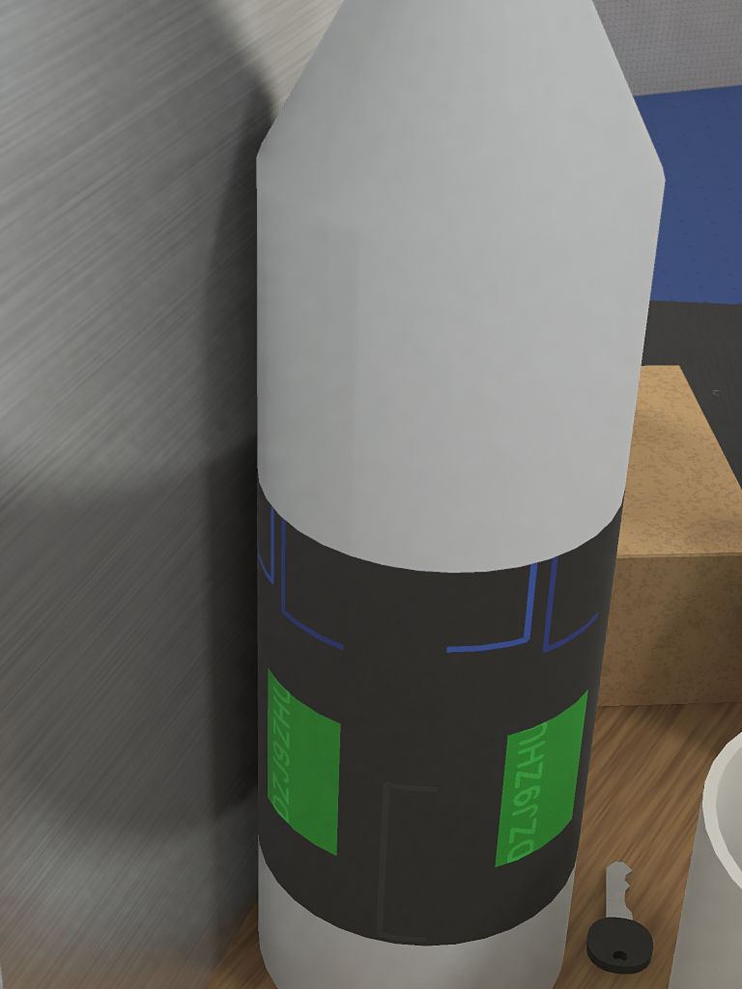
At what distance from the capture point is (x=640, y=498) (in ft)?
1.91

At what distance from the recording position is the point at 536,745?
1.355ft

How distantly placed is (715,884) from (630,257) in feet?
0.45

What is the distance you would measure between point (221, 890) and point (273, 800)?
1.75 inches

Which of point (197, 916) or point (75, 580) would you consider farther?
point (197, 916)

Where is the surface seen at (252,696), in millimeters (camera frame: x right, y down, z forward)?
(-32, 54, 461)

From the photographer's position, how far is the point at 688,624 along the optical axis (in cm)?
56.9

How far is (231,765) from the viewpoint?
0.46 metres

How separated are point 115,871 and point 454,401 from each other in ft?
0.45

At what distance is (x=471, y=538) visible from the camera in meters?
0.37

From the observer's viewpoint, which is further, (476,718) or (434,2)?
(476,718)

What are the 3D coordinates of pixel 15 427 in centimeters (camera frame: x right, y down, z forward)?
(-6.3, -1.2, 30.8)

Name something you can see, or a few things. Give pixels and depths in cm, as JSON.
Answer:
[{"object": "key", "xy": [618, 929], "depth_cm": 49.5}]

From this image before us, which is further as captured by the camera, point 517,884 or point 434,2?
point 517,884

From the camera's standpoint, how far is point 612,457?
1.261 feet

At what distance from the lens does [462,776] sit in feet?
1.34

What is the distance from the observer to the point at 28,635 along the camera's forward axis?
330mm

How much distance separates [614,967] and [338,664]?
0.15m
